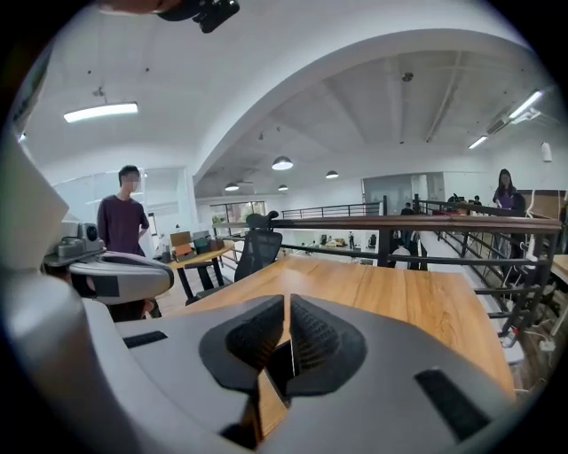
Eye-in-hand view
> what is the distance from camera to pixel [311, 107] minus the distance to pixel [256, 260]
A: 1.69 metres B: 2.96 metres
A
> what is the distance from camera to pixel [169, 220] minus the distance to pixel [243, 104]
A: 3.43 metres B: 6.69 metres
A
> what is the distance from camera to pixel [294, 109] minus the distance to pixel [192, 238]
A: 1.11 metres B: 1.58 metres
B
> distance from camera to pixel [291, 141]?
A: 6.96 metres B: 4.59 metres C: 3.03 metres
B
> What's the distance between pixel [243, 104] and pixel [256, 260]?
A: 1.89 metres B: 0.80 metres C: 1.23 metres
A
